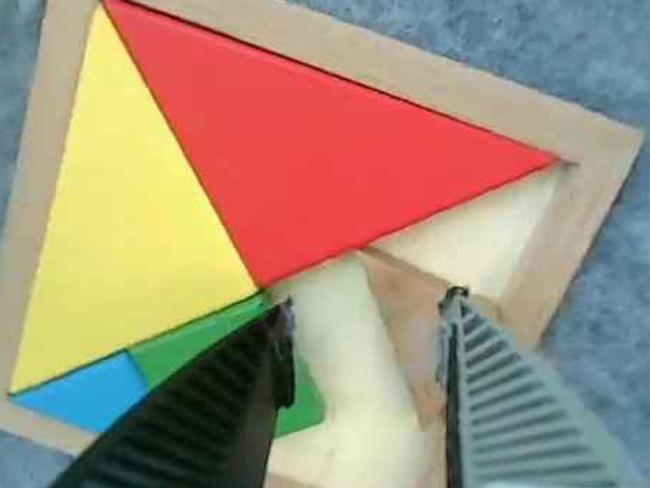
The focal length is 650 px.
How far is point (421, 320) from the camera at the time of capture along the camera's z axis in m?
0.146

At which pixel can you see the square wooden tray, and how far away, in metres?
(597, 168), 0.129 metres

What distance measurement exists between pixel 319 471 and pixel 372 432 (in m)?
0.018

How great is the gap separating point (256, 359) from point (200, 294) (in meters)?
0.039

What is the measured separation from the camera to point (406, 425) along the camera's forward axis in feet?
0.528

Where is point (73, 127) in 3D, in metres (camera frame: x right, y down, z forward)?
(-0.054, -0.025, 0.139)

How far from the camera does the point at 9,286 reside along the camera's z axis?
0.153 metres

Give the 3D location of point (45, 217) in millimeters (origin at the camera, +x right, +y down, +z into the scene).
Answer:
(-63, -6, 146)

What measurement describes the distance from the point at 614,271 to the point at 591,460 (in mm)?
71

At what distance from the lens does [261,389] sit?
4.36 inches

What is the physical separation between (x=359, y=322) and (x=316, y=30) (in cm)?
6.7

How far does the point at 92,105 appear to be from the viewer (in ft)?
0.448

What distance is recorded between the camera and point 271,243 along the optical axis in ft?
0.464

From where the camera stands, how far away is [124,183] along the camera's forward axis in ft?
0.463

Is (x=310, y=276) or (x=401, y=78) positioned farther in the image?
(x=310, y=276)

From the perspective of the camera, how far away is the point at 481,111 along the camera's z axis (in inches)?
5.06

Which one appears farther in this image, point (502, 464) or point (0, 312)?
point (0, 312)

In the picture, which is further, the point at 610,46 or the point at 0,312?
the point at 0,312

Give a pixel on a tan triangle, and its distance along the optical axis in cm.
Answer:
(396, 303), 14.6 cm
